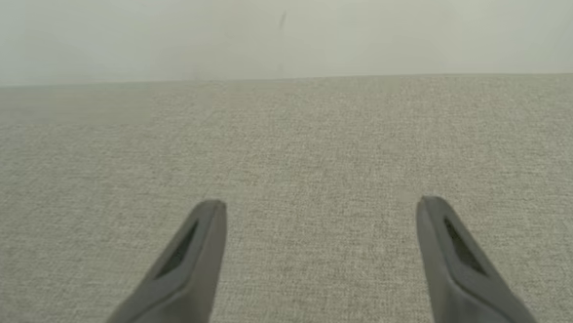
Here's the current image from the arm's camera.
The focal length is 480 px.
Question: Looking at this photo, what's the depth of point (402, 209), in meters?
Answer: About 0.211 m from the camera.

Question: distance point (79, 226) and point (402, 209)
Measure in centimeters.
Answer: Roughly 15.1 cm.

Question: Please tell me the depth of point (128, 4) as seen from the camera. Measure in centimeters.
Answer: Around 58.0 cm.

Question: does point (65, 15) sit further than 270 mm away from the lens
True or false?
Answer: True.

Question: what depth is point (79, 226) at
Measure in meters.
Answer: Point (79, 226) sits about 0.232 m away.

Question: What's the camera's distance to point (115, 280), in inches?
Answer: About 7.8 in.

